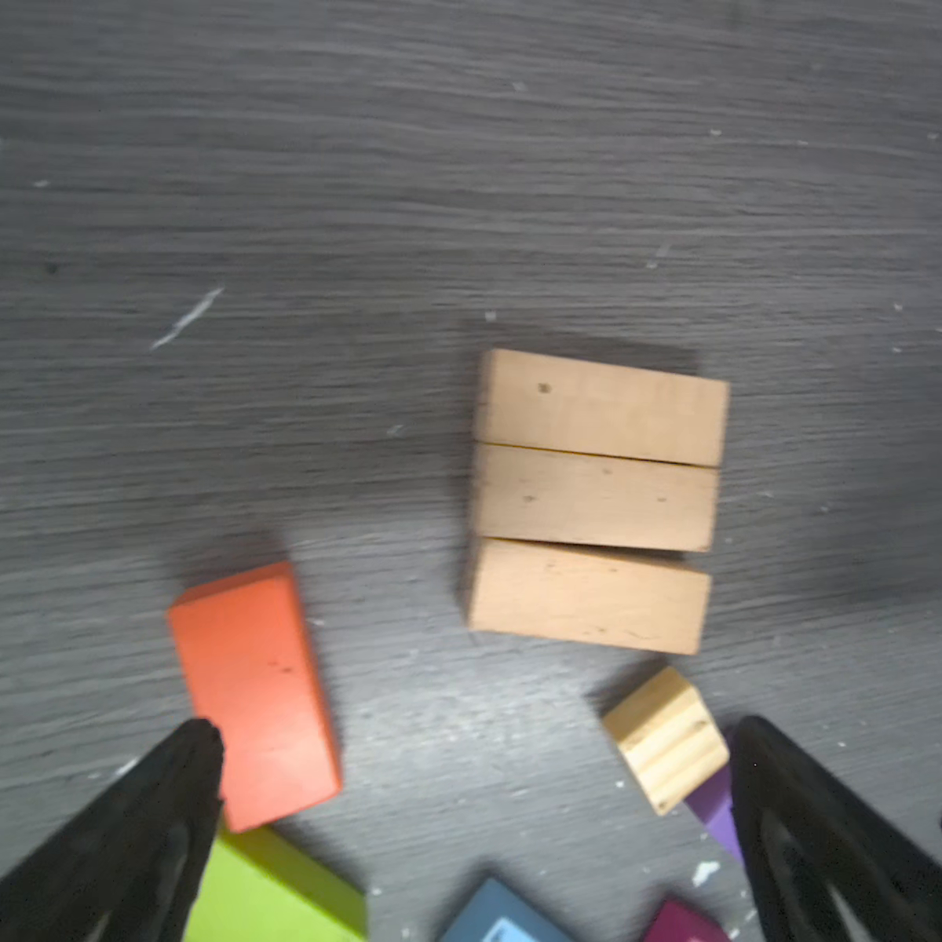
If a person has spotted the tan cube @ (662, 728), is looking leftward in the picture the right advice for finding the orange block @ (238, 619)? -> Yes
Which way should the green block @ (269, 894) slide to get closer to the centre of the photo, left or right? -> Right
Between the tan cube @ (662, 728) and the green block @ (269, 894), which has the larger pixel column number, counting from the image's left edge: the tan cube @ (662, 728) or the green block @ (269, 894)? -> The tan cube
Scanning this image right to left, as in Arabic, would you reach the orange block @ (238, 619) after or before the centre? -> After
